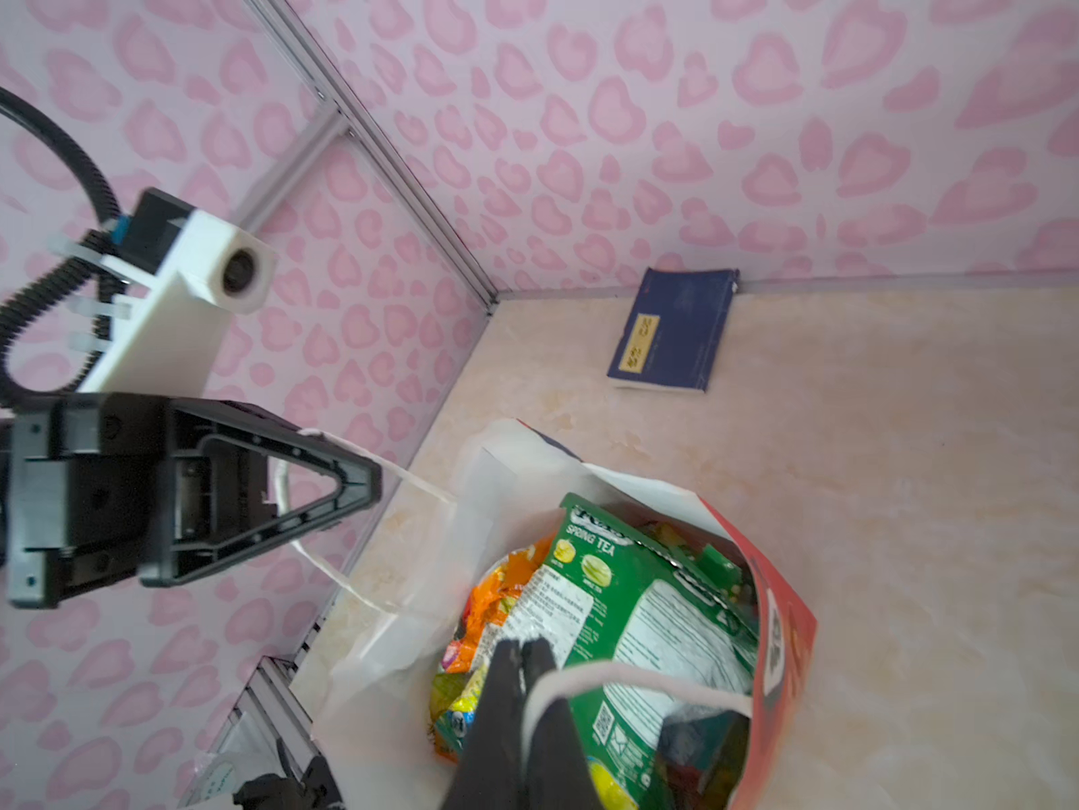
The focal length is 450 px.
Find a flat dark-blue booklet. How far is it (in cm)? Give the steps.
Pixel: (672, 329)
Edges: (630, 311), (720, 338)
Apparent size = sqrt((720 - 630)^2 + (338 - 311)^2) = 94 px
Actual size: about 13.0 cm
Depth = focal length * actual size / apparent size = 450 * 13.0 / 94 = 62.2 cm
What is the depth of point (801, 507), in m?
0.434
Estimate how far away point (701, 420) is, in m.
0.537
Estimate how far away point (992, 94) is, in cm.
36.4
